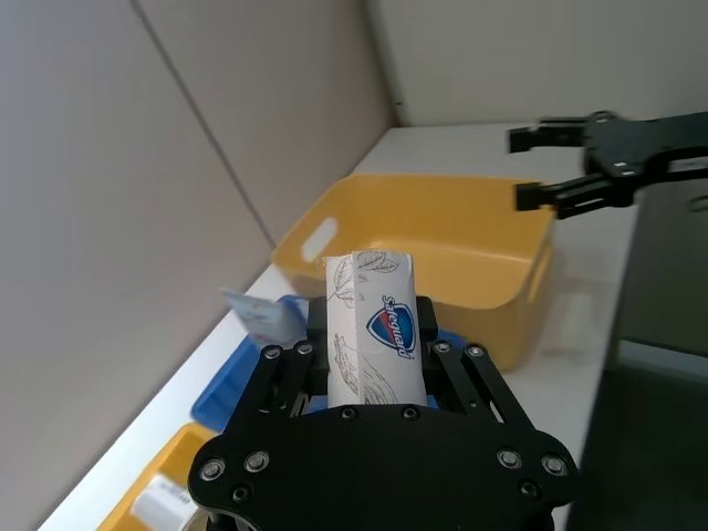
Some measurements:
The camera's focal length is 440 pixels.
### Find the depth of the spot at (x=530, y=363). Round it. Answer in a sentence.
The z-distance from the camera to the spot at (x=530, y=363) is 18 inches.

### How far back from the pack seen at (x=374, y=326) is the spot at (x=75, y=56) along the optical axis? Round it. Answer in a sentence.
The extra depth of the spot at (x=75, y=56) over the pack seen at (x=374, y=326) is 11 inches.

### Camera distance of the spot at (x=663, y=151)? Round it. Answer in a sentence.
The spot at (x=663, y=151) has a depth from the camera of 11 inches.

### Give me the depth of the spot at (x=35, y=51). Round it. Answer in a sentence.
Along the camera's viewing axis, the spot at (x=35, y=51) is 16 inches out.

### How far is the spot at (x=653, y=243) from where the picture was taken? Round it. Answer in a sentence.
The estimated depth of the spot at (x=653, y=243) from the camera is 33 inches.

